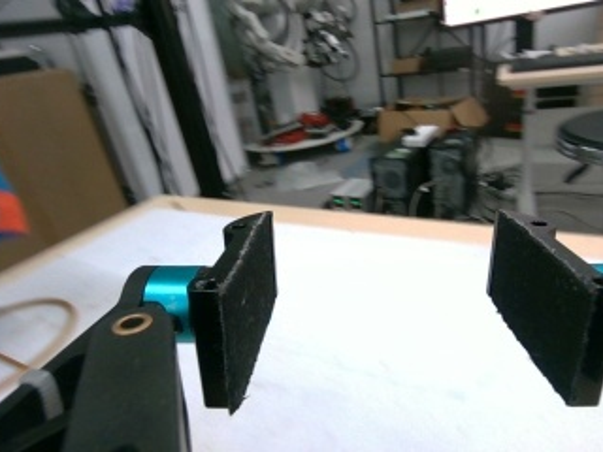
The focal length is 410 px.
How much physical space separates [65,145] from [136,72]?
70.0 cm

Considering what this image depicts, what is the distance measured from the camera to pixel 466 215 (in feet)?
5.845

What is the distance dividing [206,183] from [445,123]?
156.2cm

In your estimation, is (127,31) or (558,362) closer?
(558,362)

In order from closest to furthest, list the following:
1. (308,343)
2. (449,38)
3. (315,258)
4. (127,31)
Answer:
(308,343) → (315,258) → (127,31) → (449,38)

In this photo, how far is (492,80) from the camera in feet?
8.422

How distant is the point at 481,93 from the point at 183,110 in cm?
203.2

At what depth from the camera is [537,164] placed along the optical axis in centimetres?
212.5

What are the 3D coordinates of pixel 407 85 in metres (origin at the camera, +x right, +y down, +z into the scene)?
(0.858, -1.129, 3.222)

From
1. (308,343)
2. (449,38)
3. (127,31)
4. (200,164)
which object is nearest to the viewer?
(308,343)

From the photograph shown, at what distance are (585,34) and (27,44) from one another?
294.8 cm

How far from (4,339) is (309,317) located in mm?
327

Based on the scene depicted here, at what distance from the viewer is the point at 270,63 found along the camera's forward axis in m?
3.084

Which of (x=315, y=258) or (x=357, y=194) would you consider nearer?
(x=315, y=258)

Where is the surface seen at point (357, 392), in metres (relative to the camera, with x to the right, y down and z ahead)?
(0.040, 0.120, 0.291)

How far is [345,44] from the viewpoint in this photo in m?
3.238

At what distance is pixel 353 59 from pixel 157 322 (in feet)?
11.604

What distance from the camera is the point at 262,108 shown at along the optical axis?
10.855 ft

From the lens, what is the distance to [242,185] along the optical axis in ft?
9.457

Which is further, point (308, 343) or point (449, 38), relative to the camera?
point (449, 38)

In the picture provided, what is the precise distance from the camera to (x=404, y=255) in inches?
17.13

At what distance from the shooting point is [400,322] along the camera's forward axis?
13.46 inches

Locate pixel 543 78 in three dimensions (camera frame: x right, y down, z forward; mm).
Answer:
(731, -448, 1166)
